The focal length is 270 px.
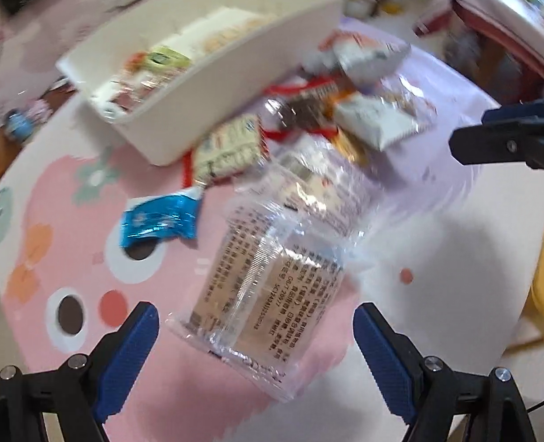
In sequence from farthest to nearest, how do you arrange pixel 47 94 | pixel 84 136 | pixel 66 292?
1. pixel 47 94
2. pixel 84 136
3. pixel 66 292

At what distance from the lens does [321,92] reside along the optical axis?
9.75 inches

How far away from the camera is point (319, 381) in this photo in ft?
0.58

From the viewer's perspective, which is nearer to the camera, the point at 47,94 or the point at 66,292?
the point at 66,292

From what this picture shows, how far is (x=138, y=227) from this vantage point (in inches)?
8.45

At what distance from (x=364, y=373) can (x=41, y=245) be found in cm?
35.2

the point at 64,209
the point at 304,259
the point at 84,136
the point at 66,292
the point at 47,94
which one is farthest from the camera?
the point at 47,94

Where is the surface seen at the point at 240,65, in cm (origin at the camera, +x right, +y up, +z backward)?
(-2.6, 14.1, -21.8)

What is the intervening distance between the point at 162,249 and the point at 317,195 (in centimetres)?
13.7

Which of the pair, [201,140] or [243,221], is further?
[201,140]

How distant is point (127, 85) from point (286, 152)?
10.82 inches

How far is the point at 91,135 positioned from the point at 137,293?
22.3cm

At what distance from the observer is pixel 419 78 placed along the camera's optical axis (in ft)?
0.93

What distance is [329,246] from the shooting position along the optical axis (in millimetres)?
172

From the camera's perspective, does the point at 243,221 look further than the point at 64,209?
No

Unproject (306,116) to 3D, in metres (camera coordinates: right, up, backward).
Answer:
(0.032, 0.093, -0.233)

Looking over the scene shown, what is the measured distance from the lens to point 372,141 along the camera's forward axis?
0.605 feet

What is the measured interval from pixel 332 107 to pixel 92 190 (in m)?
0.26

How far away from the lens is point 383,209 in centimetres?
22.3

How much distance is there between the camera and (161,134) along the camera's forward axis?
0.21 meters

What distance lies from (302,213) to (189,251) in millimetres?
101

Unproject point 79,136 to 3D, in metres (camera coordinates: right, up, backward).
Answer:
(-0.253, 0.117, -0.288)

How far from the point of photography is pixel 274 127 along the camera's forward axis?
0.824 feet
